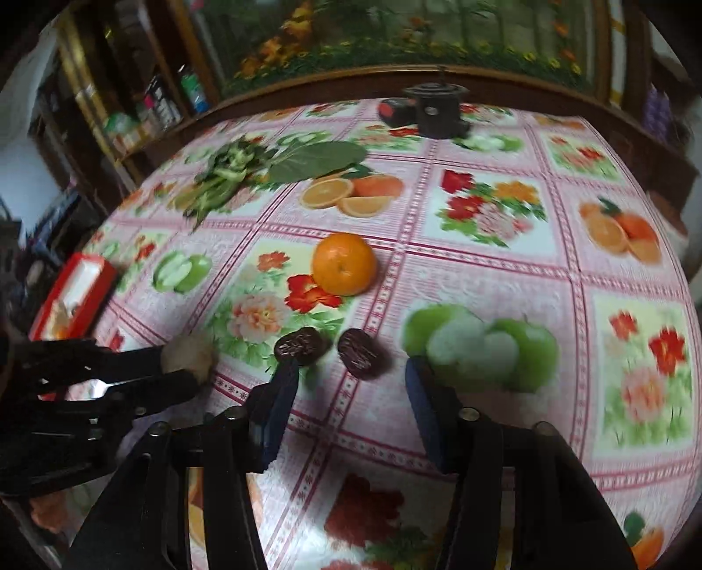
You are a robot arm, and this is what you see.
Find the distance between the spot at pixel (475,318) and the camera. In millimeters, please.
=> 133 millimeters
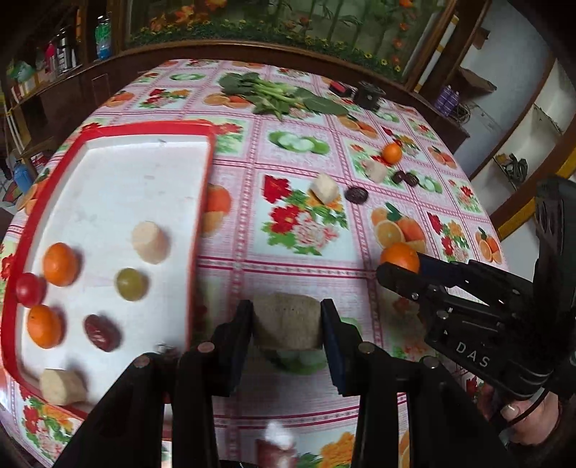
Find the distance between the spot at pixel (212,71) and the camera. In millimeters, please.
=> 372 millimeters
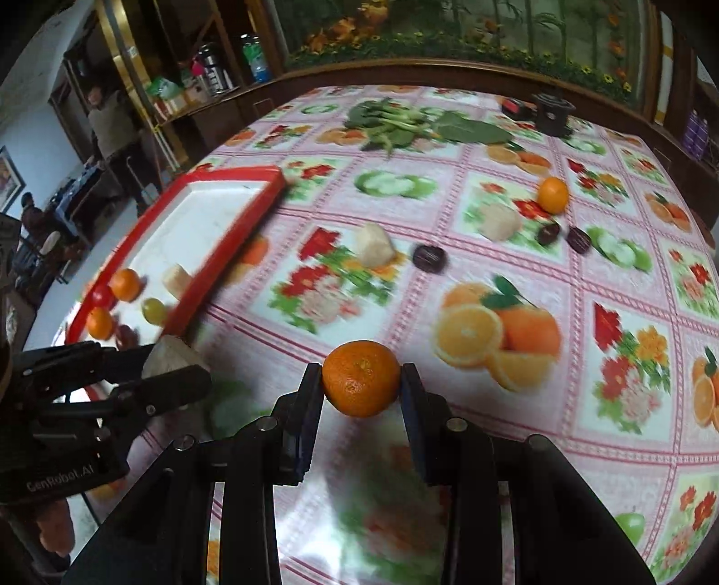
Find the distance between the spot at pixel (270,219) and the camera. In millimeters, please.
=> 266 millimeters
